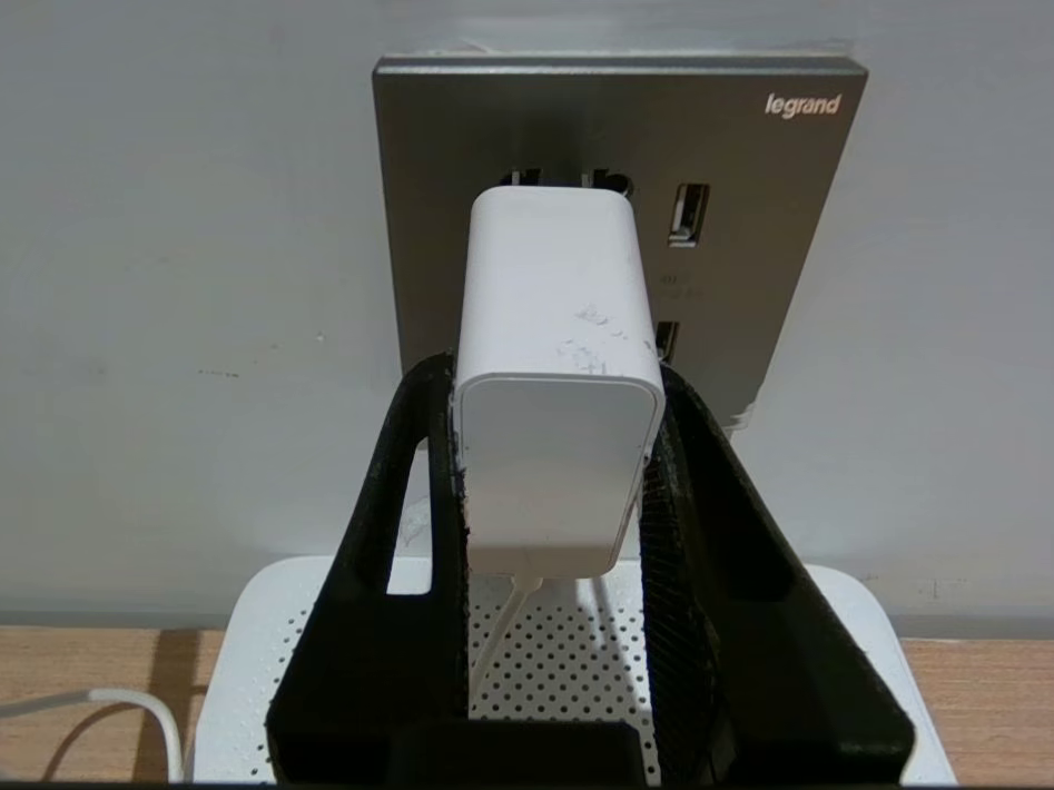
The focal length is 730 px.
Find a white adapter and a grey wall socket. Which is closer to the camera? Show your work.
White adapter: pixel (548, 480), depth: about 11.7 cm
Grey wall socket: pixel (770, 245), depth: about 14.4 cm
Compare the depths: 11.7 < 14.4
Closer: white adapter
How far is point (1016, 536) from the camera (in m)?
0.219
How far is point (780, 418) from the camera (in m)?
0.187
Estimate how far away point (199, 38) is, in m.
0.128
